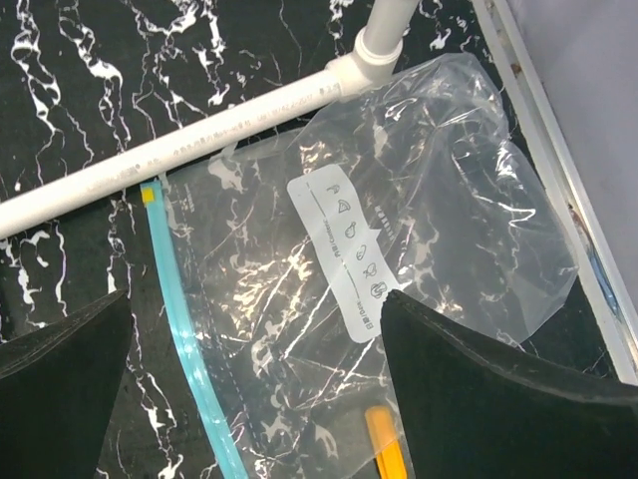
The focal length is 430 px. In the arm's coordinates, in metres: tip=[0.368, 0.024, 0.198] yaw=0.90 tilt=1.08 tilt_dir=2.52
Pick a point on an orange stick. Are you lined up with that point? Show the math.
Orange stick: pixel (384, 440)
Where the gripper would land, going straight down: (274, 317)
Error right in the picture ~ 0.075 m
Error up in the picture ~ -0.086 m
Picture right, in the arm's axes = (cos(yaw), sin(yaw)) = (cos(0.90), sin(0.90)) = (0.622, 0.783)
Picture up, in the arm's axes = (-sin(yaw), cos(yaw)) = (-0.783, 0.622)
Move = error right * picture right + error up * picture up = 0.075 * (0.622, 0.783) + (-0.086) * (-0.783, 0.622) = (0.114, 0.005) m
Target = tip + move = (0.368, 0.024) + (0.114, 0.005) = (0.482, 0.029) m
Distance to move = sqrt(0.114**2 + 0.005**2) = 0.114 m
Lined up (within 0.02 m)? 0.114 >= 0.02, so no
